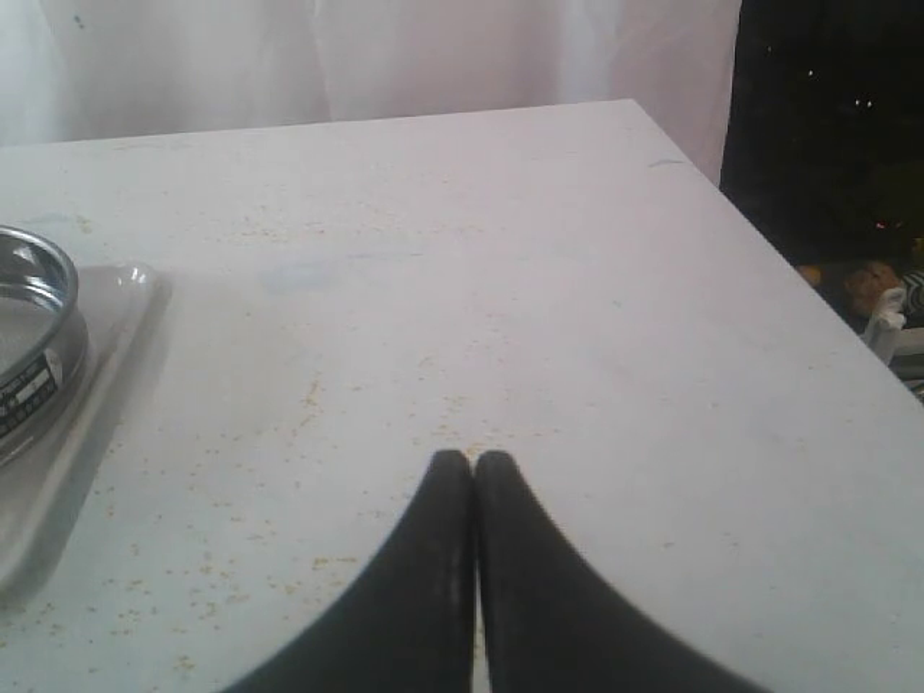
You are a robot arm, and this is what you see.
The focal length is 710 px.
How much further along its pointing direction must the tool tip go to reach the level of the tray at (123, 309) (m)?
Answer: 0.318 m
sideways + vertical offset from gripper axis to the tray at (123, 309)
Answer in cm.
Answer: Left 20.6 cm, down 7.8 cm
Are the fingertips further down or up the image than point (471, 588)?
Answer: Up
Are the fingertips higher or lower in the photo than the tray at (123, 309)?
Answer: Lower
